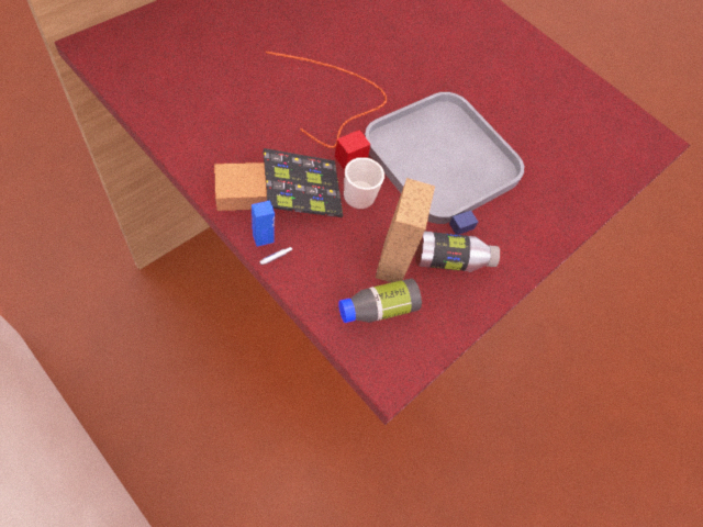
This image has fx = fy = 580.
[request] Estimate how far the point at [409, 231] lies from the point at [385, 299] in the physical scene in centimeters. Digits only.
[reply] 10.5
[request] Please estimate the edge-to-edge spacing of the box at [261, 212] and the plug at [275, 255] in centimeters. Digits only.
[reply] 1.8
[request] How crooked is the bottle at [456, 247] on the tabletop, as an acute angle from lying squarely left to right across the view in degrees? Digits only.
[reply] 3
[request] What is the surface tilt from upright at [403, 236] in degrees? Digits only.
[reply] 0
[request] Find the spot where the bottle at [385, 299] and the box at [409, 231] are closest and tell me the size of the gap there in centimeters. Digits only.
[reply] 0.5
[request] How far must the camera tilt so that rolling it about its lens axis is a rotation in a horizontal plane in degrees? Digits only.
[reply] 30
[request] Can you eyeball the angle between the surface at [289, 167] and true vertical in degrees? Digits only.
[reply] 73
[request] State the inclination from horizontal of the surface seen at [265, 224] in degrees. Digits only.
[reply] 90
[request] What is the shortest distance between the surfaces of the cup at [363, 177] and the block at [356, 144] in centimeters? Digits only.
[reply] 2.3
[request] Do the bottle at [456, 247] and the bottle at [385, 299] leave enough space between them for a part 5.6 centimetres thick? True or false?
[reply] False
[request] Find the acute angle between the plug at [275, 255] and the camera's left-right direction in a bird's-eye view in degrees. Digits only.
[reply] 33
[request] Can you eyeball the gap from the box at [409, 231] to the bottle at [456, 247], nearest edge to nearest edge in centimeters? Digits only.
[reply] 0.9
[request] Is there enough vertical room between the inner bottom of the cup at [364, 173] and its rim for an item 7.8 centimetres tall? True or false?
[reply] False
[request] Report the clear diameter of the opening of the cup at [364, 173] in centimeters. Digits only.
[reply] 5.2
